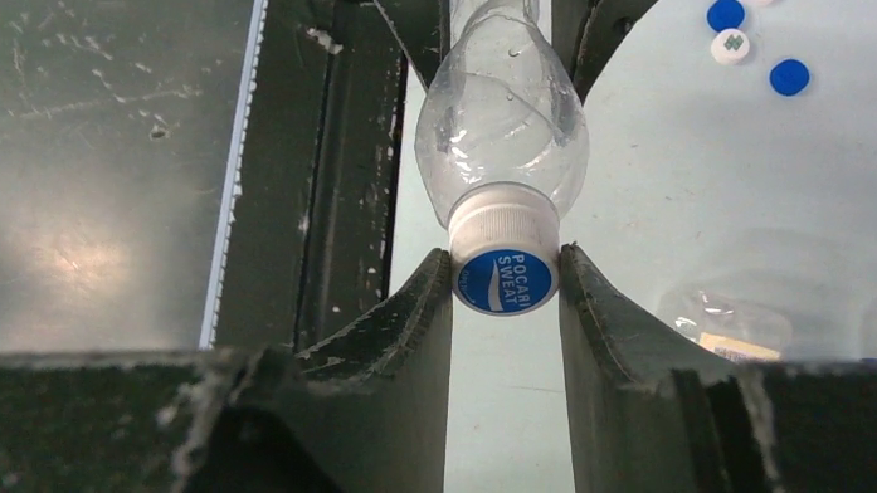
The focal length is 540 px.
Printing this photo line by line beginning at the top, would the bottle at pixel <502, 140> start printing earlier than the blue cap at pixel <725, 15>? No.
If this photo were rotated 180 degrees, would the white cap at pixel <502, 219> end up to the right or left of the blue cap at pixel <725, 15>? Right.
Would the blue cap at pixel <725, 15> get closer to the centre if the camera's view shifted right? Yes.
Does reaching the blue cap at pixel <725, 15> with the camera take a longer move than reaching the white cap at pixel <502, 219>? Yes.
